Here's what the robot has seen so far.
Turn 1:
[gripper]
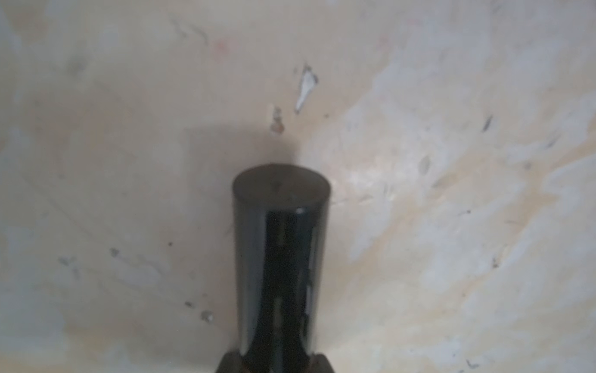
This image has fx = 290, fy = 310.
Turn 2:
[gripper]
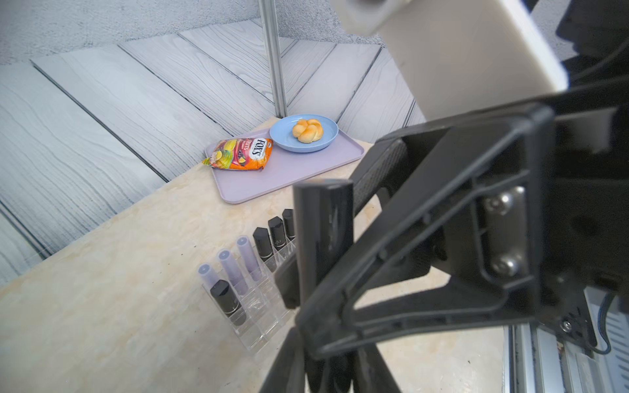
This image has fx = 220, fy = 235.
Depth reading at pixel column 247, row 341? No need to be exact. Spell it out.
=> Eleven inches.
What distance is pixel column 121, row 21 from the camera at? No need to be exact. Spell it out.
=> Sixteen inches.
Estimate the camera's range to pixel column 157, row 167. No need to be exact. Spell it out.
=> Twenty inches.
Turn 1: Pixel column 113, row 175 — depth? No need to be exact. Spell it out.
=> Two inches.
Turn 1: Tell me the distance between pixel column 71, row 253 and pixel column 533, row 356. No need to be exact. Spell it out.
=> Six inches.
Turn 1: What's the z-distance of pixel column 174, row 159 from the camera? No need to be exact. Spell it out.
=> Two inches.
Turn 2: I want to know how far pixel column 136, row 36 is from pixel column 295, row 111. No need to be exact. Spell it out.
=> Eighteen inches.
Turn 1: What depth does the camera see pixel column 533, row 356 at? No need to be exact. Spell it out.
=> Five inches.
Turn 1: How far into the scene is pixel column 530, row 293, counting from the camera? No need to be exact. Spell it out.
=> Four inches.
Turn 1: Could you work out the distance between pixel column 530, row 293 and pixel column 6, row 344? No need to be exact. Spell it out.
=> Six inches.
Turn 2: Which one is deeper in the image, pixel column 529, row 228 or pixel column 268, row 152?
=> Pixel column 268, row 152.
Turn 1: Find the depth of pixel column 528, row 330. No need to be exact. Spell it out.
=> Four inches.
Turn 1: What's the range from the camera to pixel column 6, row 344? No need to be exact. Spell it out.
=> Three inches.
